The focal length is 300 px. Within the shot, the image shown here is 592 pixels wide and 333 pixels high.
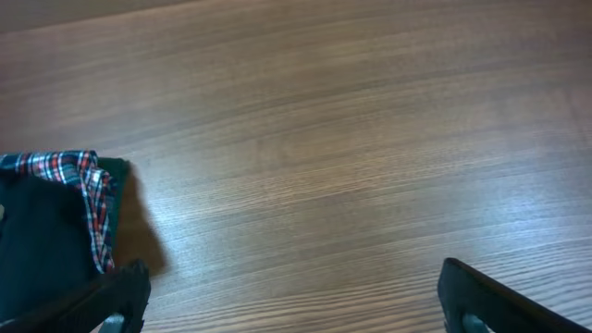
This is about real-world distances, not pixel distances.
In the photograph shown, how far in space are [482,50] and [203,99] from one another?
0.46 meters

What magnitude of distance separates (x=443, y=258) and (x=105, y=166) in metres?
0.48

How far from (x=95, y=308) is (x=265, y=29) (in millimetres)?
510

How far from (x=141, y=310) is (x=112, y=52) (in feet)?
1.77

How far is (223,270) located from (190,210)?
0.10 metres

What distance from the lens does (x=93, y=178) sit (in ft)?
1.25

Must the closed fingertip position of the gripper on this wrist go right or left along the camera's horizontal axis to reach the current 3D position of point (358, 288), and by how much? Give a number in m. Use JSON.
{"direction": "right", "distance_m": 0.081}

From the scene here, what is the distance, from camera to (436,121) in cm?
45.2

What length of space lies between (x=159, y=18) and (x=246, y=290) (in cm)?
46.9

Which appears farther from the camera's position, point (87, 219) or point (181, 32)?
point (181, 32)

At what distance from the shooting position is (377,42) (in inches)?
19.47

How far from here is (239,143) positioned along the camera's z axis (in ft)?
1.47

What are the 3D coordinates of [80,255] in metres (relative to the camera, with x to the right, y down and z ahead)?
(-0.243, 0.099, 0.333)

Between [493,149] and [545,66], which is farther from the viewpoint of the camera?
[545,66]

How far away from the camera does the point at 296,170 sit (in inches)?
17.10

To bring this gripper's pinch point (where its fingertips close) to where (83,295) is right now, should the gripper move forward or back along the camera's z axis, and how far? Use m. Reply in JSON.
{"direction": "back", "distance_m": 0.027}

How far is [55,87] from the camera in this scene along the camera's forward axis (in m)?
0.48

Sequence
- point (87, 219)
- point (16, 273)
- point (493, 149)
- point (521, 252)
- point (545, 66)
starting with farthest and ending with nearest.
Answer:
point (545, 66)
point (493, 149)
point (521, 252)
point (87, 219)
point (16, 273)

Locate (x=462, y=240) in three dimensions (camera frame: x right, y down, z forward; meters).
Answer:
(0.225, 0.100, 0.403)

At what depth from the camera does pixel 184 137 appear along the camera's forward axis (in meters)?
0.45

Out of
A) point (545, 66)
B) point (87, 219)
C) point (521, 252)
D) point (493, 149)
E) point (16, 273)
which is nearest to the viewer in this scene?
point (16, 273)

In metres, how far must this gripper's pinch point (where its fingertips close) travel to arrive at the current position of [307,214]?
0.32

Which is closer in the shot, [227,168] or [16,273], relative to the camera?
[16,273]

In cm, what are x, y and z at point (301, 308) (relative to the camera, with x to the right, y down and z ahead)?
(0.6, 18.1, 38.3)

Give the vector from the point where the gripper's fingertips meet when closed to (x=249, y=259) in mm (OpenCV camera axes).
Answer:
(-62, 89, 306)

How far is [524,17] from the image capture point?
0.50m

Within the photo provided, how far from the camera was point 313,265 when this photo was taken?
1.303ft
